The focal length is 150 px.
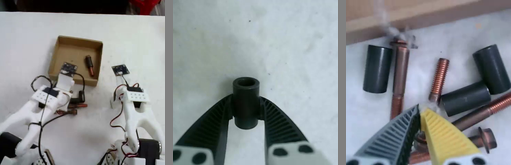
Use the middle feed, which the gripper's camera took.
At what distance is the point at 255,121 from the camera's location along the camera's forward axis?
0.396ft

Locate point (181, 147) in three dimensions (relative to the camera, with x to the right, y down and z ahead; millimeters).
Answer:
(-37, 32, 77)

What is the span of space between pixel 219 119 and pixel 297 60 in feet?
0.23

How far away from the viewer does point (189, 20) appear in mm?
107

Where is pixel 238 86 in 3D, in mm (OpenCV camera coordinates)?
(-12, 3, 109)

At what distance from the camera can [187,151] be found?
7.5cm

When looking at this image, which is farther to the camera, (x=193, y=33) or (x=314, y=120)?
(x=314, y=120)

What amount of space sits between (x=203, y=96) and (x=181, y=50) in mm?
38

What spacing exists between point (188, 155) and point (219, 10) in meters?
0.09

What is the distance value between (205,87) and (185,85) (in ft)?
0.05

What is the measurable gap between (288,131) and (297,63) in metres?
0.05

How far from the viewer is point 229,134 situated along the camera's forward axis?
141mm

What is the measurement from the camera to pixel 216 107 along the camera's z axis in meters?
0.11

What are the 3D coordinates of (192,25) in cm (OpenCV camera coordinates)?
(-4.4, -4.0, 10.8)

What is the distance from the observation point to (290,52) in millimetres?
116

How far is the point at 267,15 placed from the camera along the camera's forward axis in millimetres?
108

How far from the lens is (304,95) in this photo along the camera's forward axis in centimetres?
12.7

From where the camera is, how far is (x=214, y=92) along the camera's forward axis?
0.12m

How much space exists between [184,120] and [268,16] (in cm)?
10.7
